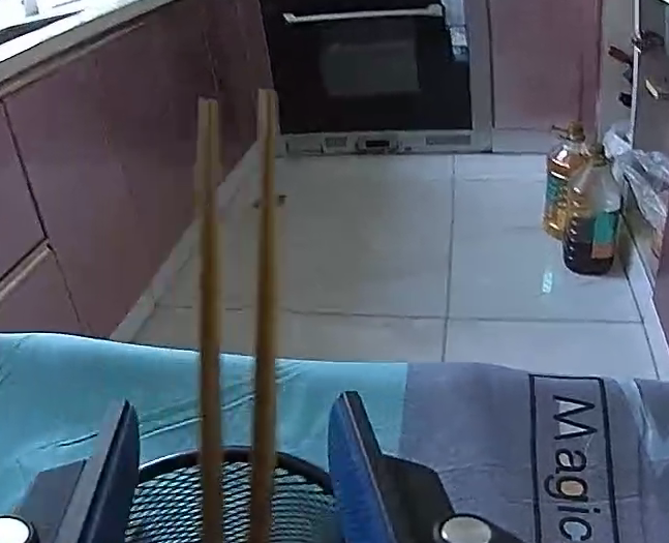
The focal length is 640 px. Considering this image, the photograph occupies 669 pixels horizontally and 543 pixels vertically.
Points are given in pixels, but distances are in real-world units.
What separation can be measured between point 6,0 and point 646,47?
1.883 metres

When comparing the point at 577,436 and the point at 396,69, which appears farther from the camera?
the point at 396,69

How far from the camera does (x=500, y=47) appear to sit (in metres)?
2.170

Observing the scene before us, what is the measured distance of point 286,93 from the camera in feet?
7.950

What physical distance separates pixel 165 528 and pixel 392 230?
1836 millimetres

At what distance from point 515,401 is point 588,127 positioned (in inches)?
84.69

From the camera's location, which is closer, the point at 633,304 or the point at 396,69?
the point at 633,304

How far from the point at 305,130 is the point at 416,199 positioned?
0.609m

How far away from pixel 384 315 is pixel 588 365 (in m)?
0.538

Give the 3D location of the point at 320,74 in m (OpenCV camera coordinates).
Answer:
(-0.042, -0.749, 2.358)

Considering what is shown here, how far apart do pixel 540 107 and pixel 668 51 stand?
37.56 inches

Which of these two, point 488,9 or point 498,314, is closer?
point 498,314

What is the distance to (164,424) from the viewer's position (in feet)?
1.035

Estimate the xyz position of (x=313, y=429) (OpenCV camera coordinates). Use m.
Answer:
(-0.009, 0.077, 0.302)

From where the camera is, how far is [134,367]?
1.131ft

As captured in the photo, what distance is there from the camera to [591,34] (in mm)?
2053

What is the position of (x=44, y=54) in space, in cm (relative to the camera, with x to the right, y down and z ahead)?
(-58.0, -44.9, 114.8)

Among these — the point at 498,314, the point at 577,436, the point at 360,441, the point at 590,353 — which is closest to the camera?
the point at 360,441

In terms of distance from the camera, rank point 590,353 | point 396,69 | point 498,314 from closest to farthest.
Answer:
1. point 590,353
2. point 498,314
3. point 396,69

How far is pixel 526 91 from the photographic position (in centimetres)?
224.4

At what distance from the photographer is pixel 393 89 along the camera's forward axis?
2345 mm

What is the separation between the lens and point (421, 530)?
0.281 feet

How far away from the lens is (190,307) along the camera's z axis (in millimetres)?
1712
